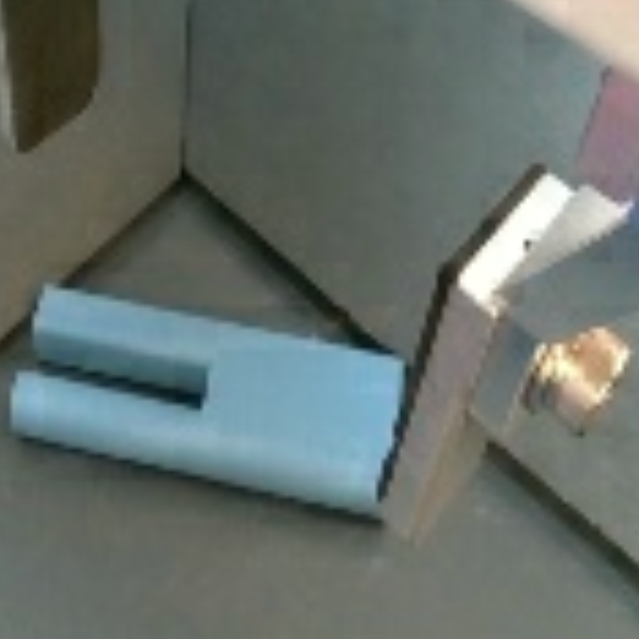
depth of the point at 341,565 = 12.8 in
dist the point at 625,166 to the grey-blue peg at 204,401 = 9.7 in
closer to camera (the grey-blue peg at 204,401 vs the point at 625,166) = the point at 625,166
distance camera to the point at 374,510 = 12.9 in
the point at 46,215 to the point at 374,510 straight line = 6.6 in
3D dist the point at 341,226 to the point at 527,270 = 10.8 in
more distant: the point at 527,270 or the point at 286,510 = the point at 286,510
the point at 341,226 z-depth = 15.0 in
